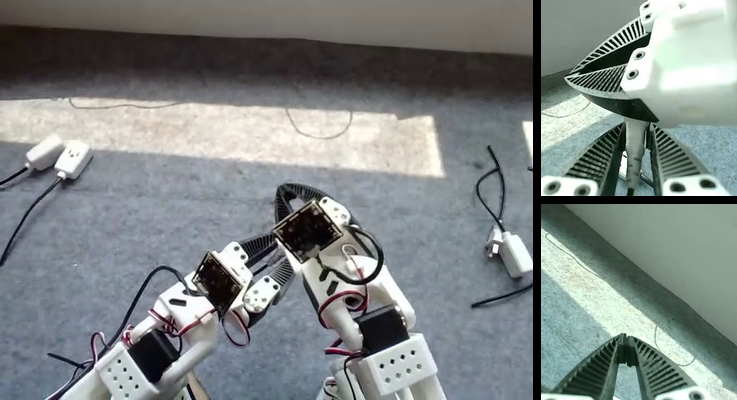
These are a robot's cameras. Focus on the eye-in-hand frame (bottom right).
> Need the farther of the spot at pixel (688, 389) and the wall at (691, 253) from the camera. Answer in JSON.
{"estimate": "wall at (691, 253)"}
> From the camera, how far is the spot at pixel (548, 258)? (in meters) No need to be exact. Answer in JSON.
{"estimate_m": 0.27}
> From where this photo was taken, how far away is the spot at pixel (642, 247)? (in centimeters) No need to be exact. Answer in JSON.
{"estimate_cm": 39}
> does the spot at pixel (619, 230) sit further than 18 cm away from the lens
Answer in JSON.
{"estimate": true}
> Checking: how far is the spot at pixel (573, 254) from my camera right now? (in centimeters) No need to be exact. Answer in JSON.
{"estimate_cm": 30}
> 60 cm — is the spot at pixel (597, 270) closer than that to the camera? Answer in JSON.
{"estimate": true}
